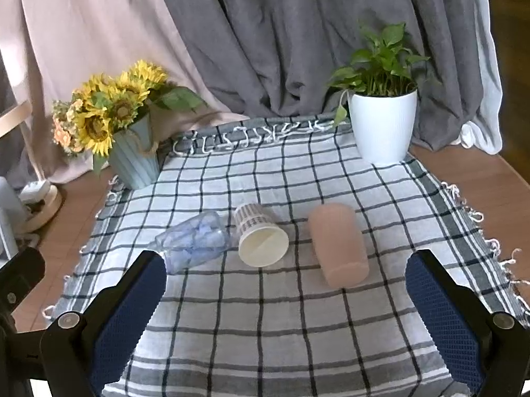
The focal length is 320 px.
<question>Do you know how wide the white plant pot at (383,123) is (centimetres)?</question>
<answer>11.7 cm</answer>
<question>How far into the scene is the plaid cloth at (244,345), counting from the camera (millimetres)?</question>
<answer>334 mm</answer>
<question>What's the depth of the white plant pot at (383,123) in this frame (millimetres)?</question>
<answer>561 mm</answer>
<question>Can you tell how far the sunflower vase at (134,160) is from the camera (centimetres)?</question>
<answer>62.6 cm</answer>
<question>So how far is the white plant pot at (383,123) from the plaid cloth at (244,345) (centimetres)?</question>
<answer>43.3 cm</answer>
